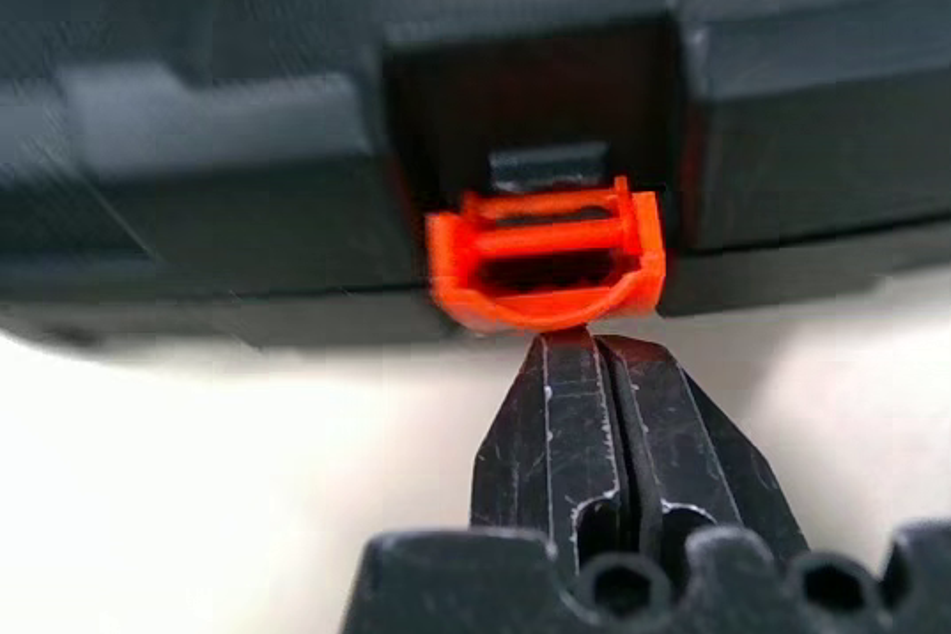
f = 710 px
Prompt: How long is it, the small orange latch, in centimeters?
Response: 2.6 cm.

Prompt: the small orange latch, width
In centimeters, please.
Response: 1.6 cm.

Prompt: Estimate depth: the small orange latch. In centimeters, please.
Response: 8.2 cm.

